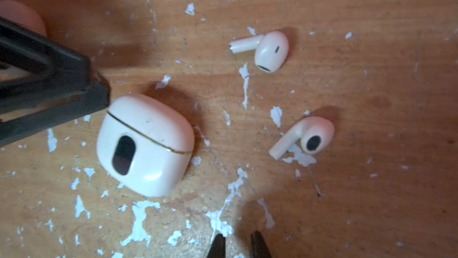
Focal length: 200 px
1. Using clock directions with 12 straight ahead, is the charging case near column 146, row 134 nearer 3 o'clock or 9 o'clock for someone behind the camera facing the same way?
9 o'clock
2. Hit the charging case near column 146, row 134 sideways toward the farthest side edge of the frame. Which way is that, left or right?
right
